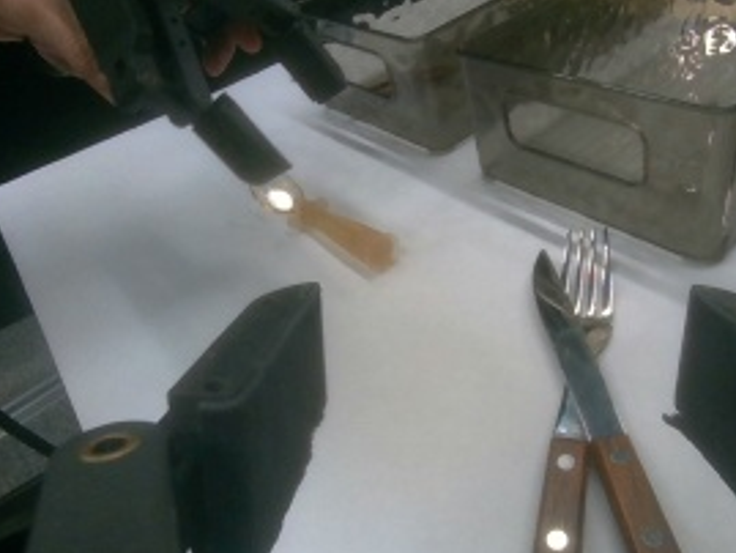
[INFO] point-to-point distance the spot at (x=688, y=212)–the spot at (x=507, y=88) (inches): 4.1
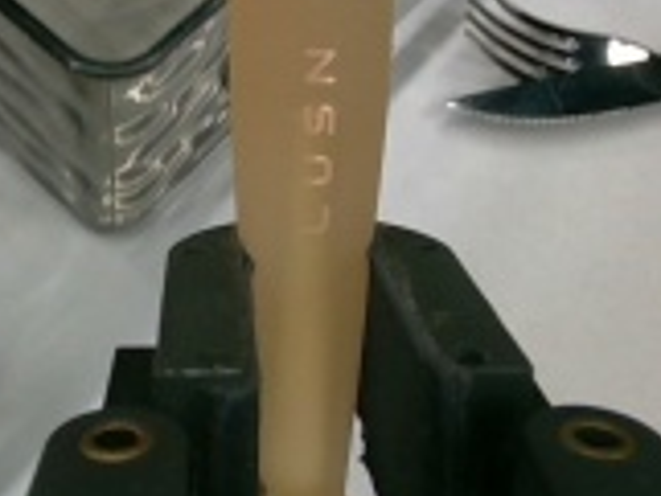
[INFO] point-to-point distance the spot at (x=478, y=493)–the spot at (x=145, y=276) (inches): 5.7
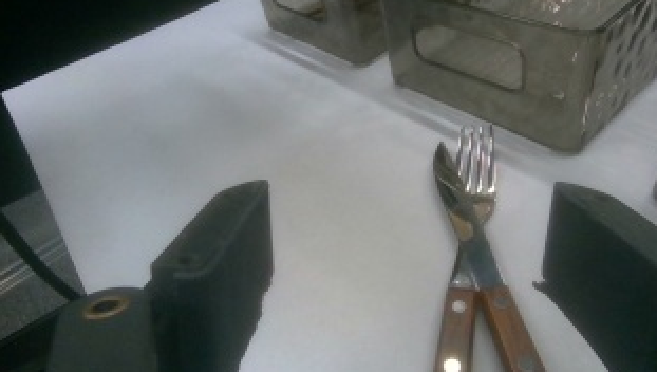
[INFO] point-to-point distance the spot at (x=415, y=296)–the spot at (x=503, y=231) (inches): 2.3
